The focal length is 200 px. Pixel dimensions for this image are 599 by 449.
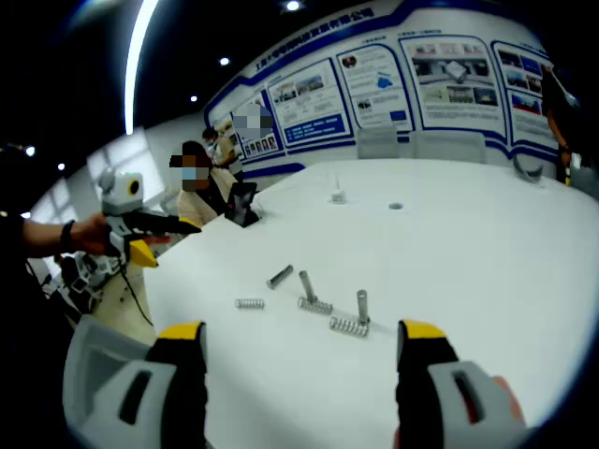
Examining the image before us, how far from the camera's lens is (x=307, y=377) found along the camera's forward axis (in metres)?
0.179

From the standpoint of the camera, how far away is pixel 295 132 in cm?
254.9

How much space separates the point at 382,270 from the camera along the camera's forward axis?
0.969 feet

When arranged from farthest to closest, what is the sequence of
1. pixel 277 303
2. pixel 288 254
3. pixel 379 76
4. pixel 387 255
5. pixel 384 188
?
pixel 379 76 > pixel 384 188 > pixel 288 254 > pixel 387 255 > pixel 277 303

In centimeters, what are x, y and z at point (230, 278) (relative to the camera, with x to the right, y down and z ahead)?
(-15.2, 9.9, 38.9)

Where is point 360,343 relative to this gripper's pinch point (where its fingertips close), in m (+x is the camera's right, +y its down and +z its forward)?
(0.066, 0.072, 0.075)

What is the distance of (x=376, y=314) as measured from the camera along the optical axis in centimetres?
23.0

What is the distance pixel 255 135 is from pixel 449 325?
11.091ft

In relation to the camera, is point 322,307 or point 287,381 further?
point 322,307

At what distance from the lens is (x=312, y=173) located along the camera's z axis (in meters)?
1.005

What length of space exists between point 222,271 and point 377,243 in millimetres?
341

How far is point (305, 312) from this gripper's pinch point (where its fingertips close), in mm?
153

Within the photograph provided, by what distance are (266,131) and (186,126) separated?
8.546 feet

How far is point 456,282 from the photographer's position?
21.8 centimetres

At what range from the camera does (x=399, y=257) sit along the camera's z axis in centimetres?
30.7

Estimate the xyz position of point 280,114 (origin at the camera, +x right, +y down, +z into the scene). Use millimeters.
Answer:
(-323, -1720, 2507)

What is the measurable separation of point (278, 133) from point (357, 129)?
4.251 ft

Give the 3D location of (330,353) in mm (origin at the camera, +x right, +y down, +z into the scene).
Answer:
(34, 145, 201)

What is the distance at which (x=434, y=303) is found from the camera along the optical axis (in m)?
0.208

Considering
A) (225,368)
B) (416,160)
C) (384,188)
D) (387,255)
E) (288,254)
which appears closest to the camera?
(225,368)

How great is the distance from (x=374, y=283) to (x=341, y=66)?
234.2cm

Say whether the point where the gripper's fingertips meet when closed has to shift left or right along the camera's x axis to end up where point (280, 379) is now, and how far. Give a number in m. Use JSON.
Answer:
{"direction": "left", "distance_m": 0.030}

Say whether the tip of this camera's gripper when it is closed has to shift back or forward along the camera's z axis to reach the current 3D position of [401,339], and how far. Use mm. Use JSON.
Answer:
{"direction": "back", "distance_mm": 40}

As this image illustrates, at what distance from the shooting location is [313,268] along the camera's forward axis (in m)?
0.352

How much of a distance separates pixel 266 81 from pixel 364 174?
263.2 centimetres

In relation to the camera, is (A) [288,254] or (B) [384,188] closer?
(A) [288,254]
